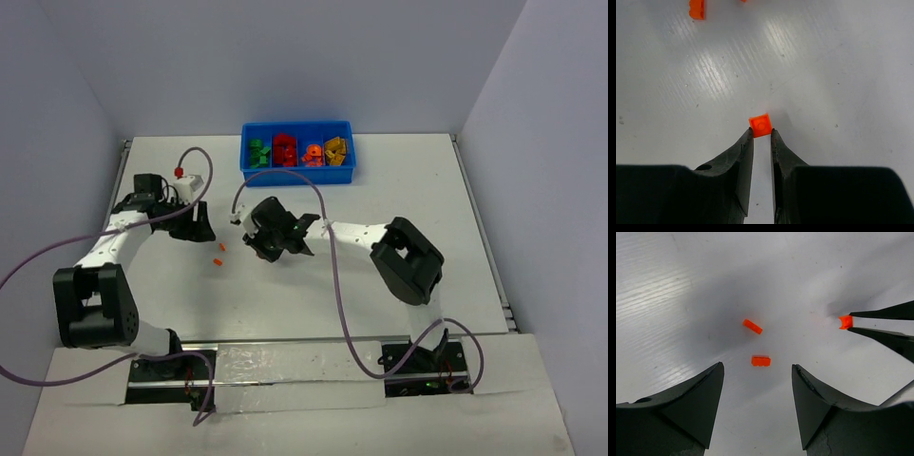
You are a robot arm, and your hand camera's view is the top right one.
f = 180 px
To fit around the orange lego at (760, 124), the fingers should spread 1.6 cm.
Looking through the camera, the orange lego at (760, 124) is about 14.8 cm away.
